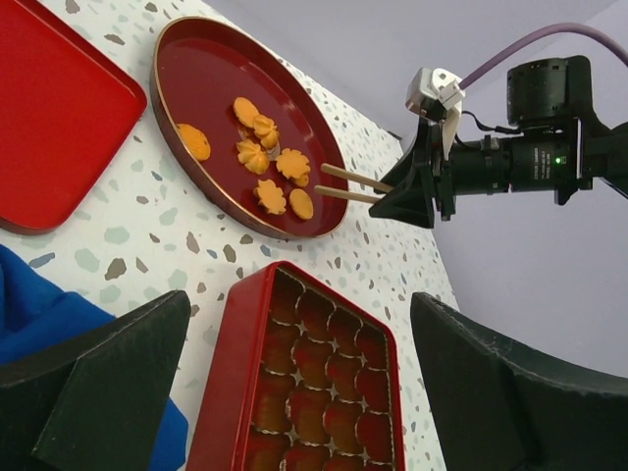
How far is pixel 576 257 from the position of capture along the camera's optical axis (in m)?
0.701

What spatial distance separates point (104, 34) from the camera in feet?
1.196

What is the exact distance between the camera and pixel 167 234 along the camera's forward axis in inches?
12.82

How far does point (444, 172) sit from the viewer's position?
37.3cm

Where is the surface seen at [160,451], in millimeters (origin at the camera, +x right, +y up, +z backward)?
(-72, -96, -171)

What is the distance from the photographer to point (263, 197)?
416 mm

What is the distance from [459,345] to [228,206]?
31.0 centimetres

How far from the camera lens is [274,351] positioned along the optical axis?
0.307 meters

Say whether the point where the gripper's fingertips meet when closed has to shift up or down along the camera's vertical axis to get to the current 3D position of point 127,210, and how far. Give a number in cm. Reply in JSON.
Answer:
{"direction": "up", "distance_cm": 4.7}

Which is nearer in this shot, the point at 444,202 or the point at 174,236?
the point at 174,236

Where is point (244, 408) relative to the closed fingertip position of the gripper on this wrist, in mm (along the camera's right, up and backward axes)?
(-42, -88, -104)

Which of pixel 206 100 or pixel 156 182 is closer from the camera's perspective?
pixel 156 182

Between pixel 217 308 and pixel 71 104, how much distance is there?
20.4 cm

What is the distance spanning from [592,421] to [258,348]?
244 mm

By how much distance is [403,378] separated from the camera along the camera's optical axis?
51.2 cm

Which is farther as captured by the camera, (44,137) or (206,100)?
(206,100)

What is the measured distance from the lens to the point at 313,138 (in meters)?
0.591

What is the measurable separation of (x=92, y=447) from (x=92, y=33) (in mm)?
395

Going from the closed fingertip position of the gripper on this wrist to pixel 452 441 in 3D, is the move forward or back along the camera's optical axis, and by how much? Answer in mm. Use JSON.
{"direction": "back", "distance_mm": 44}

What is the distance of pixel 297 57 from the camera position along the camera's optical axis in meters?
0.683

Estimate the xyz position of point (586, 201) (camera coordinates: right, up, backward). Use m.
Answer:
(0.497, 0.069, -0.706)

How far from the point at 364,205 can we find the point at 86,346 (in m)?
0.574

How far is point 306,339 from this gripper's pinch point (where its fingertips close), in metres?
0.202

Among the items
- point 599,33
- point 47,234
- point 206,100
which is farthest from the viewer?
point 206,100

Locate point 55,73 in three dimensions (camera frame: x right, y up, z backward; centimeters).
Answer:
(-21.4, 13.4, -30.5)

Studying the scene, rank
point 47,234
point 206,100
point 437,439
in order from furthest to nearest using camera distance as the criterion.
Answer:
1. point 437,439
2. point 206,100
3. point 47,234

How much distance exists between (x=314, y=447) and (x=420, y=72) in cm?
33.3
